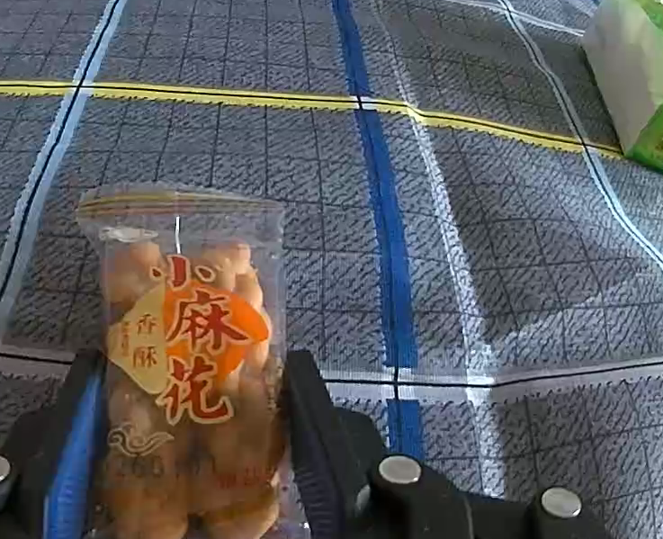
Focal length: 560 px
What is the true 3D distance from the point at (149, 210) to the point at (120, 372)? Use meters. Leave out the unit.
0.043

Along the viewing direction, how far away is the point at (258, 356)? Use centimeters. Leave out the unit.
11.3

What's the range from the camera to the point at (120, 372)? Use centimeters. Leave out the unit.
10.5

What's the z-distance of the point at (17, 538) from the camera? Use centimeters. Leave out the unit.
6.2

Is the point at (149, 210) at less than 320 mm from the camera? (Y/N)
Y

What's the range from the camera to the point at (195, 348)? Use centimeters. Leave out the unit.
11.0

